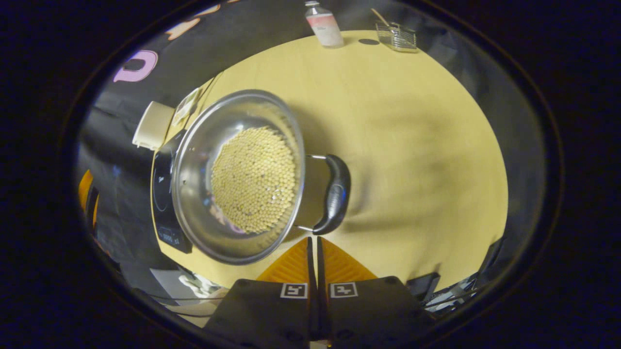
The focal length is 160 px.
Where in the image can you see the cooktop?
(162, 203)

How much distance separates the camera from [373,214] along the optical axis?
17.5 centimetres

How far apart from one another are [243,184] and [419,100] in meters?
0.330

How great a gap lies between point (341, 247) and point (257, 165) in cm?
18.4

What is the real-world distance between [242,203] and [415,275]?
292 millimetres

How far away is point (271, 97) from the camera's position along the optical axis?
16.9 cm

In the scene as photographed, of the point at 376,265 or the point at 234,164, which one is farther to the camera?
the point at 234,164

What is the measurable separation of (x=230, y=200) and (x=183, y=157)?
0.489ft

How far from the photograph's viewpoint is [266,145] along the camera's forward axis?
23.5 cm

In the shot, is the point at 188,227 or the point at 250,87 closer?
the point at 188,227

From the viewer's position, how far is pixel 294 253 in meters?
0.109

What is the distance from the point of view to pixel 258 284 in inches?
2.46

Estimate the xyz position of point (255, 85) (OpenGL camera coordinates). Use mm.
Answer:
(-130, 249, -289)

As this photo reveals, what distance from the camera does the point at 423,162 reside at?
0.536 ft

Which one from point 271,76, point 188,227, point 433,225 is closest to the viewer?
point 433,225

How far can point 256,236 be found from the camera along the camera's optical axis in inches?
8.43

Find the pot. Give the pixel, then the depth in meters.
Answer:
(194, 160), 0.251 meters

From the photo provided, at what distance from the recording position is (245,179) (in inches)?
9.42

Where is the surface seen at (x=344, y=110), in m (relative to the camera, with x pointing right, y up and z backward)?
(0.050, 0.116, -0.210)
